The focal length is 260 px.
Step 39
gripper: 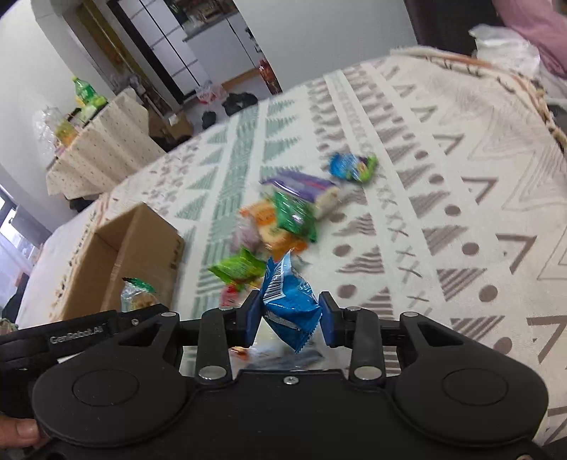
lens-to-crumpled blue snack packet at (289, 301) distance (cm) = 12.4
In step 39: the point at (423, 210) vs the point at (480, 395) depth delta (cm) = 19.9
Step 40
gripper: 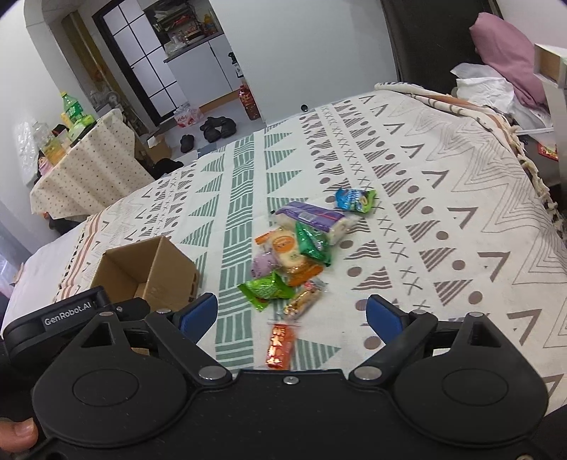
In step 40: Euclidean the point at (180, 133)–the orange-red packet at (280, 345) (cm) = 253.3
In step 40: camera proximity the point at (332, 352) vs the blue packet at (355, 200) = point at (332, 352)
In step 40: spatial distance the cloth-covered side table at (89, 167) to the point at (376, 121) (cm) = 98.1
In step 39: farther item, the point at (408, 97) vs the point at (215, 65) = point at (215, 65)
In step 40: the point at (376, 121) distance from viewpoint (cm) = 48.5
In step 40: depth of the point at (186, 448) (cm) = 3.3
